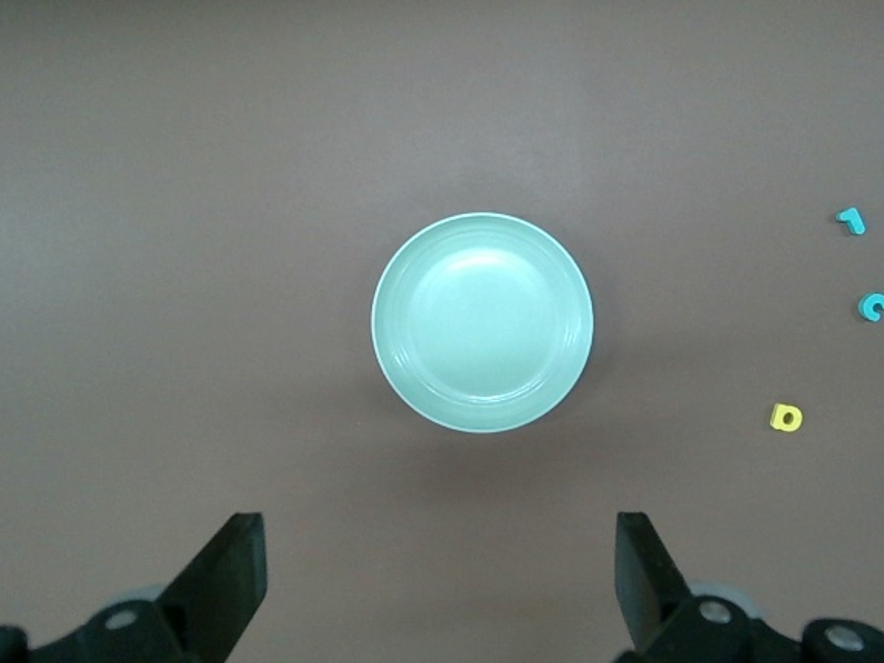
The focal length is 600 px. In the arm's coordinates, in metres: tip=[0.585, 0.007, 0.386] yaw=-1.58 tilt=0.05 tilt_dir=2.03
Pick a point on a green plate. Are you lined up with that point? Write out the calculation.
Green plate: pixel (483, 320)
Where the gripper would land: (487, 322)
Error right in the image ≈ -0.004 m
Error up in the image ≈ 0.002 m
Image right, in the arm's axes = (cos(yaw), sin(yaw)) = (cos(-1.58), sin(-1.58)) = (-0.009, -1.000)
Image up, in the arm's axes = (-sin(yaw), cos(yaw)) = (1.000, -0.009)
Move = error right × image right + error up × image up = -0.004 × (-0.009, -1.000) + 0.002 × (1.000, -0.009) = (0.002, 0.004) m
Goal = tip + move = (0.585, 0.007) + (0.002, 0.004) = (0.587, 0.011) m
Distance to move = √(0.002² + 0.004²) = 0.004 m
Lined up (within 0.02 m)? 0.004 < 0.02, so yes
